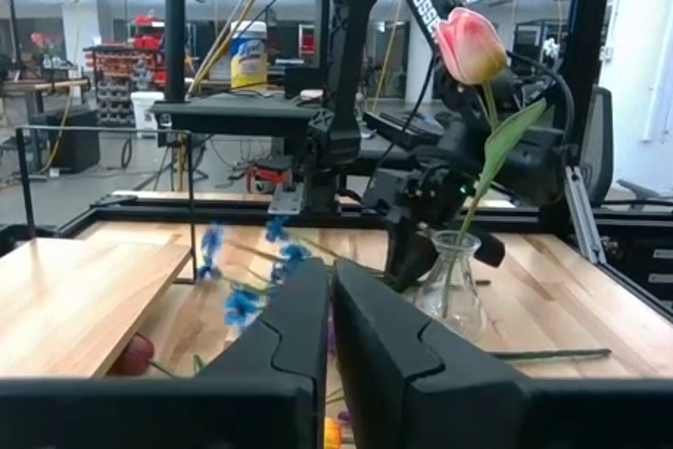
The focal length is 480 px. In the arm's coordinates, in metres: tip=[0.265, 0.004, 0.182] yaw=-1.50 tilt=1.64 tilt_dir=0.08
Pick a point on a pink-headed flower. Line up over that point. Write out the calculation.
Pink-headed flower: pixel (470, 46)
Where the gripper would land: below the image
Offset right in the image ≈ 0.164 m
Offset up in the image ≈ 0.386 m
Image right, in the arm's axes = (cos(yaw), sin(yaw)) = (cos(-1.50), sin(-1.50)) = (0.071, -0.997)
Image up, in the arm's axes = (-sin(yaw), cos(yaw)) = (0.997, 0.071)
Move = offset right * image right + offset up * image up = 0.164 * (0.071, -0.997) + 0.386 * (0.997, 0.071) = (0.396, -0.136) m
Target = tip + move = (0.265, 0.004) + (0.396, -0.136) = (0.661, -0.132) m
Length of the move = sqrt(0.396^2 + (-0.136)^2) = 0.419 m
Lined up before moving (within 0.02 m)? 0.419 >= 0.02, so no
